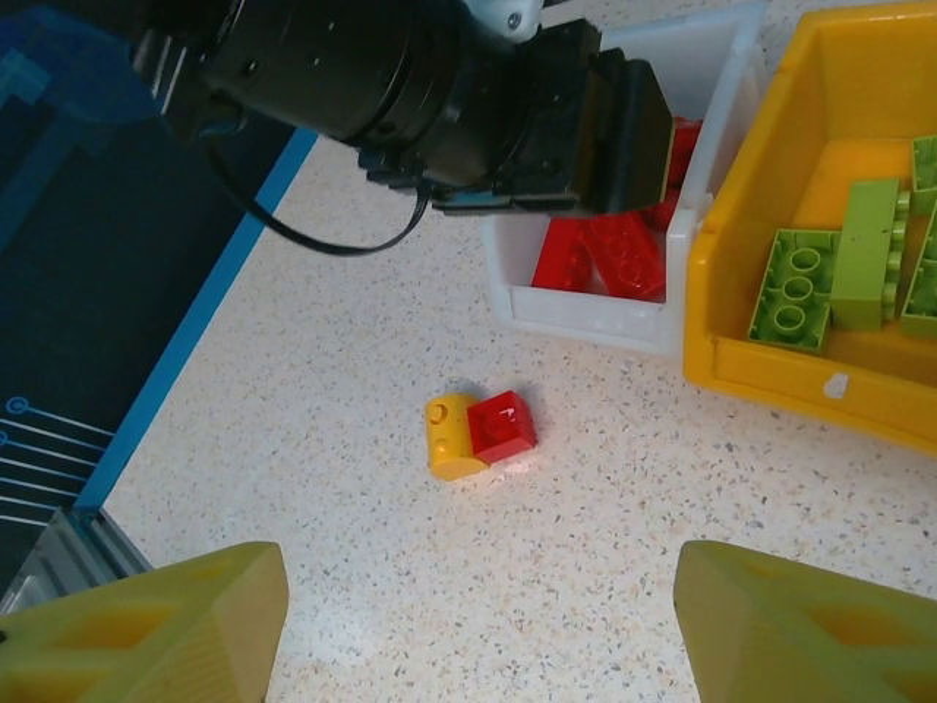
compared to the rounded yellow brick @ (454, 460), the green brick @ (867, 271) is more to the right in this shot.
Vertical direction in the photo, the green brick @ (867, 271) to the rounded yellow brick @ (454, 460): down.
